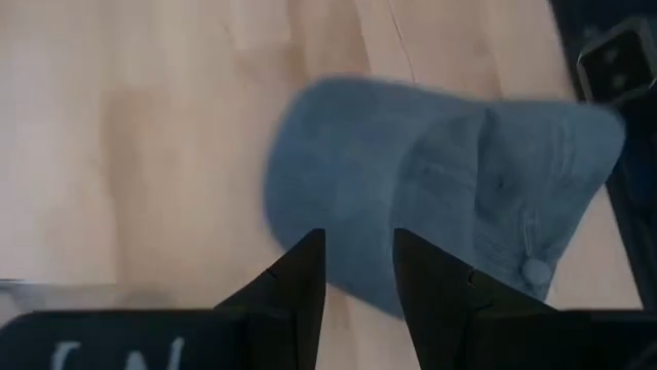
(1) Please determine how far apart point (199, 109) and point (179, 54) are. Give it in cm. Round it. Spell it out.
Solution: five centimetres
(2) How far off is point (552, 83) from point (305, 16)? Give it in cm. Round it. Spell it out.
Solution: twenty-one centimetres
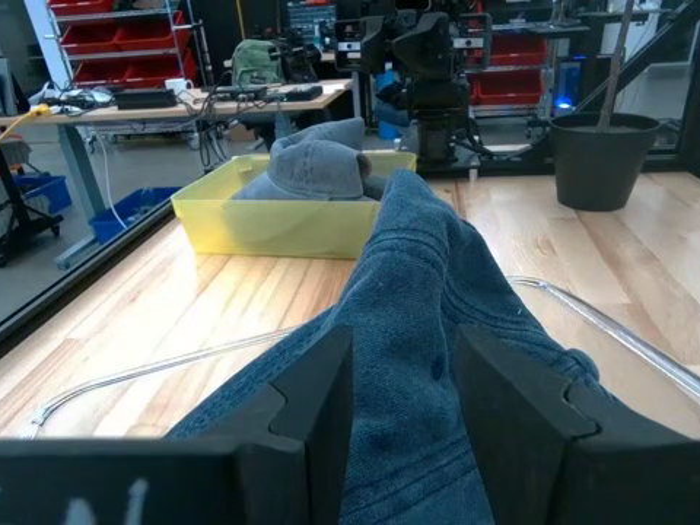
(3) Please determine how far apart point (200, 347) and point (26, 105) are. Give it in cm. Round it. Spell it out.
Solution: two hundred sixty-two centimetres
(4) How far off is point (429, 95) from point (484, 407)? Give it in cm. Round it. Spell it out.
Solution: sixty-four centimetres
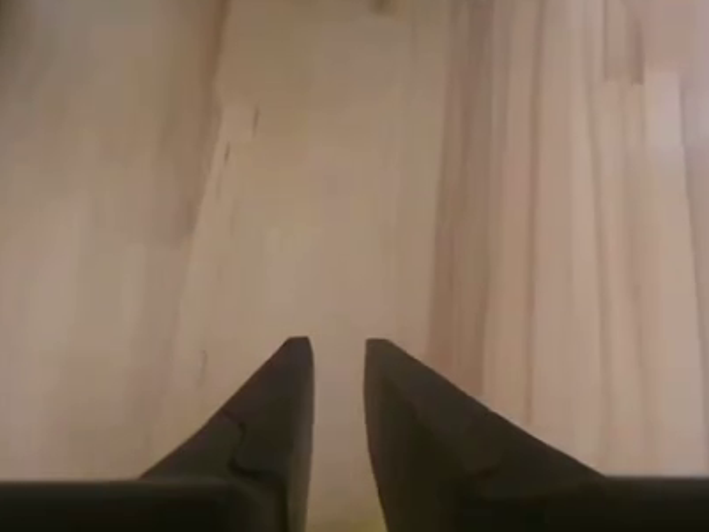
(5) Please determine how far apart point (517, 140) and point (59, 423) are. Give it in cm. Round it. Spell it out.
Solution: twenty-five centimetres
(6) How far off is point (312, 9) from point (131, 303)? Give it in cm. Round it. Spell it out.
Solution: seventeen centimetres
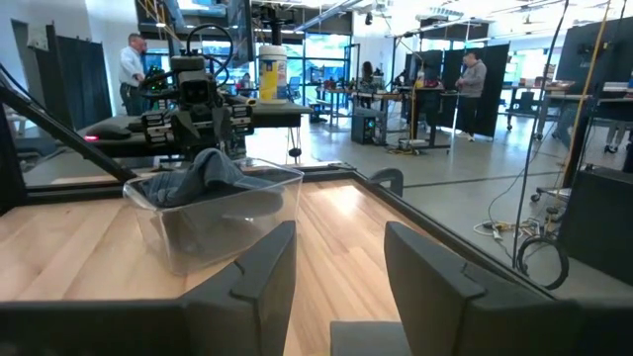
(7) Please determine how far apart point (113, 231) and point (306, 238) are. Give it in cm. Round it. Spell it out.
Solution: thirty-two centimetres
(8) How far off is point (252, 128) from point (488, 189)? Give it in cm. Round it. Spell it out.
Solution: three hundred thirty-three centimetres
